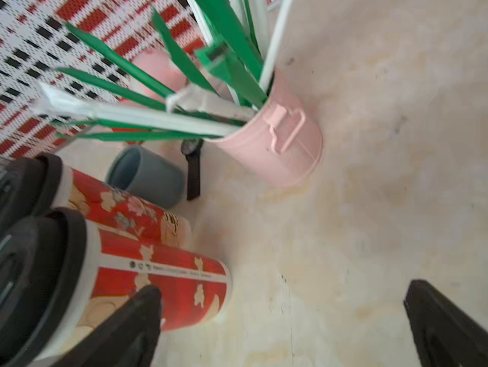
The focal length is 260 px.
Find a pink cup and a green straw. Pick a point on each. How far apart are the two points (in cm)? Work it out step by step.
Pink cup: at (276, 145), depth ≈ 23.3 cm
Green straw: at (149, 83), depth ≈ 22.0 cm
Offset in the image plane ≈ 12.0 cm
Depth offset = 23.3 − 22.0 = 1.3 cm
Total distance = √(offset in the image plane² + depth offset²) = √(12.0² + 1.3²) = 12.1 cm
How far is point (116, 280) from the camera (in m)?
0.169
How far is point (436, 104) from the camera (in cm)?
25.8
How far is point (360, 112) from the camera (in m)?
0.296
